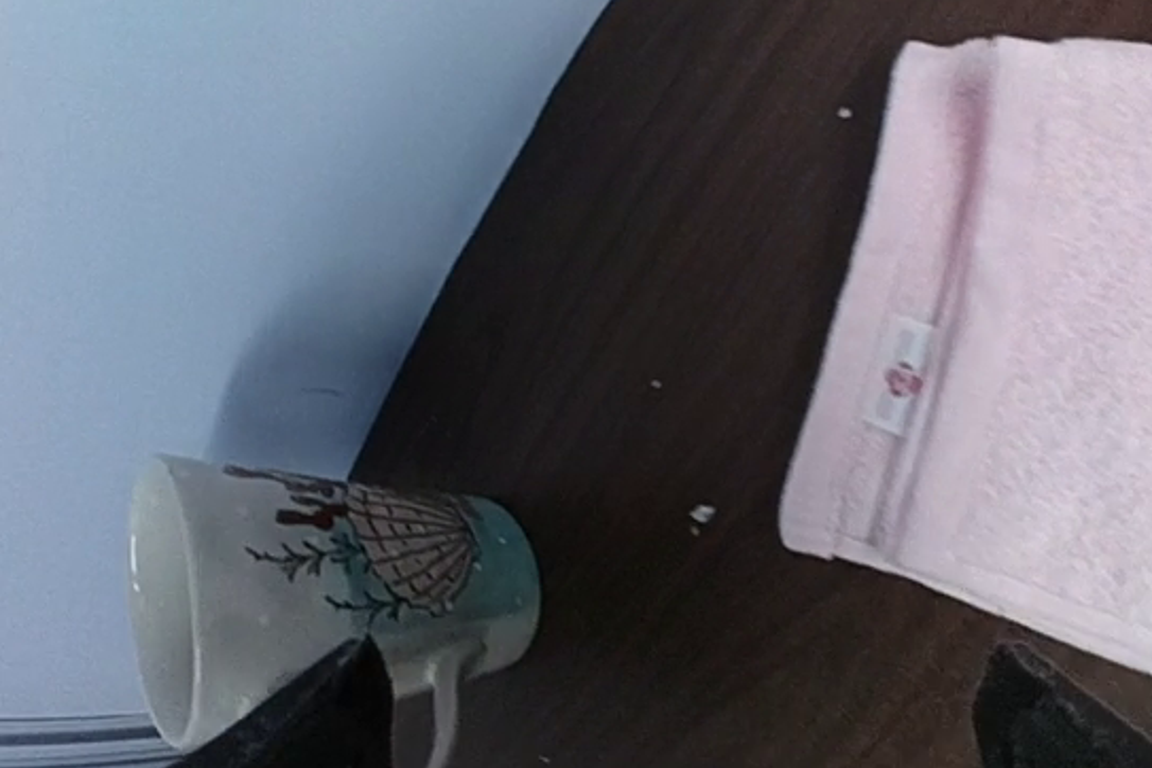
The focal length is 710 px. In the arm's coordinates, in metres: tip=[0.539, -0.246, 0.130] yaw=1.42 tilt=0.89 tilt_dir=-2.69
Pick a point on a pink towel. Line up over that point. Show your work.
Pink towel: pixel (1070, 429)
Where the gripper would land: (914, 604)
Gap right in the image ≈ 0.047 m
Gap up in the image ≈ 0.043 m
Image right, in the arm's axes = (cos(yaw), sin(yaw)) = (cos(1.42), sin(1.42)) = (0.150, 0.989)
Image up, in the arm's axes = (-sin(yaw), cos(yaw)) = (-0.989, 0.150)
Move = gap right * image right + gap up * image up = 0.047 * (0.150, 0.989) + 0.043 * (-0.989, 0.150) = (-0.035, 0.053) m
Goal = tip + move = (0.539, -0.246) + (-0.035, 0.053) = (0.504, -0.193) m
Length of the move = sqrt((-0.035)^2 + 0.053^2) = 0.064 m
Lined up before moving (within 0.02 m)? 0.064 >= 0.02, so no
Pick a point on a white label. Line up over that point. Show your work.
White label: pixel (900, 376)
Where the gripper would land: (914, 604)
Gap right in the image ≈ 0.004 m
Gap up in the image ≈ 0.062 m
Image right, in the arm's axes = (cos(yaw), sin(yaw)) = (cos(1.42), sin(1.42)) = (0.150, 0.989)
Image up, in the arm's axes = (-sin(yaw), cos(yaw)) = (-0.989, 0.150)
Move = gap right * image right + gap up * image up = 0.004 * (0.150, 0.989) + 0.062 * (-0.989, 0.150) = (-0.061, 0.013) m
Goal = tip + move = (0.539, -0.246) + (-0.061, 0.013) = (0.478, -0.233) m
Length of the move = sqrt((-0.061)^2 + 0.013^2) = 0.062 m
Lined up before moving (within 0.02 m)? 0.062 >= 0.02, so no
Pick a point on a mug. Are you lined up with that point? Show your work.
Mug: pixel (259, 567)
Where the gripper would land: (914, 604)
Gap right in the image ≈ -0.137 m
Gap up in the image ≈ 0.005 m
Image right, in the arm's axes = (cos(yaw), sin(yaw)) = (cos(1.42), sin(1.42)) = (0.150, 0.989)
Image up, in the arm's axes = (-sin(yaw), cos(yaw)) = (-0.989, 0.150)
Move = gap right * image right + gap up * image up = -0.137 * (0.150, 0.989) + 0.005 * (-0.989, 0.150) = (-0.025, -0.135) m
Goal = tip + move = (0.539, -0.246) + (-0.025, -0.135) = (0.514, -0.381) m
Length of the move = sqrt((-0.025)^2 + (-0.135)^2) = 0.137 m
Lined up (within 0.02 m)? 0.137 >= 0.02, so no
